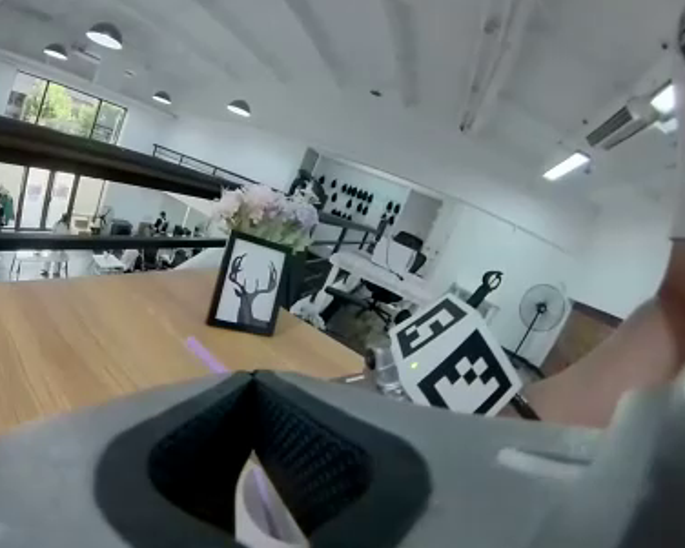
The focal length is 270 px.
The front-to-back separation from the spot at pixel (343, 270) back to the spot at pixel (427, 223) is 11 ft.
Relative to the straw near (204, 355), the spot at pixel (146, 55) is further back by 12 ft.
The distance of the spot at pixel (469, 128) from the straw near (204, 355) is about 19 ft.
